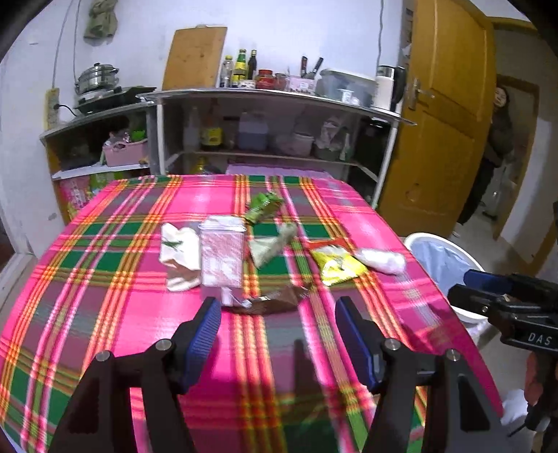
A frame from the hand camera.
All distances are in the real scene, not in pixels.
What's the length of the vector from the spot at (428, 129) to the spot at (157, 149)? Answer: Looks like 136.1 cm.
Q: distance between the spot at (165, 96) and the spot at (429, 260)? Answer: Best guess: 101.7 cm.
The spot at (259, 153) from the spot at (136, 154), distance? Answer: Estimated: 61.0 cm.
